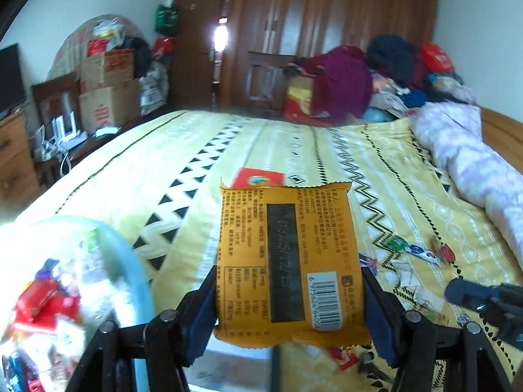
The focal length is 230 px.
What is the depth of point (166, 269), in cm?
33.2
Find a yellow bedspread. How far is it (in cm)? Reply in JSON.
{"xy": [153, 184], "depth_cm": 50.7}
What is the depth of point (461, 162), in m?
0.70
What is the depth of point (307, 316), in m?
0.09
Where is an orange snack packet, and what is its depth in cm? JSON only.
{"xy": [289, 276], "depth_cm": 9.6}
